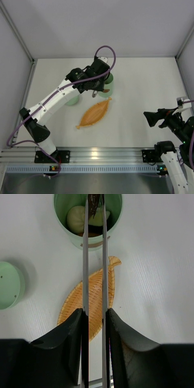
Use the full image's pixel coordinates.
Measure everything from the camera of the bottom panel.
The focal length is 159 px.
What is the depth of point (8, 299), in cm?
39.4
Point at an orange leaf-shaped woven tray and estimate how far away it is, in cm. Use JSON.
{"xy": [73, 303], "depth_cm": 39.4}
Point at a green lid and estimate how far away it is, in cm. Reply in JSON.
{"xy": [3, 284], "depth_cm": 39.2}
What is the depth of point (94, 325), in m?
0.40
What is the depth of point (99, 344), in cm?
42.5
